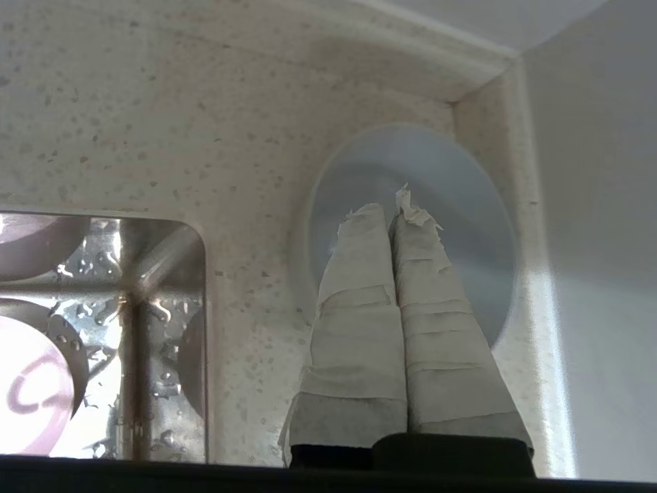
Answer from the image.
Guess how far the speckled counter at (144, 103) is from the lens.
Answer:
That's 20.9 centimetres.
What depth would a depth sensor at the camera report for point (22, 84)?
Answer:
About 18.9 centimetres from the camera.
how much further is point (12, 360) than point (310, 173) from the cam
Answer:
8.2 centimetres.
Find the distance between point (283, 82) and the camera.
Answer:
That's 23.8 centimetres.
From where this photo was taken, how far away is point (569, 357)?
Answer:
I'd estimate 25.2 centimetres.
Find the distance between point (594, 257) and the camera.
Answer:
Somewhere near 24.1 centimetres.
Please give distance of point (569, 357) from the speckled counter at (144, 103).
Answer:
They're about 26.6 centimetres apart.
